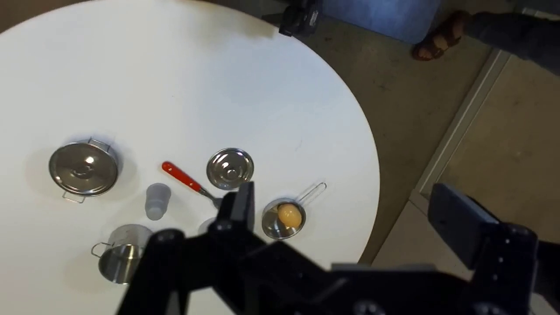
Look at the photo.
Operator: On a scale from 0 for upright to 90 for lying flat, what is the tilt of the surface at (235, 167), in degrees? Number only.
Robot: 81
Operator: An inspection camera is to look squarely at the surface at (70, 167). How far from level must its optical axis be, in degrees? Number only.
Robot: 86
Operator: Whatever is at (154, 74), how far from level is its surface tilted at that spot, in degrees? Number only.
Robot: 0
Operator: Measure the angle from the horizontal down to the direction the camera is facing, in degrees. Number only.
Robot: 62
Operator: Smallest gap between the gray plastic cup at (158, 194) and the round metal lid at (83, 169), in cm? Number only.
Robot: 6.1
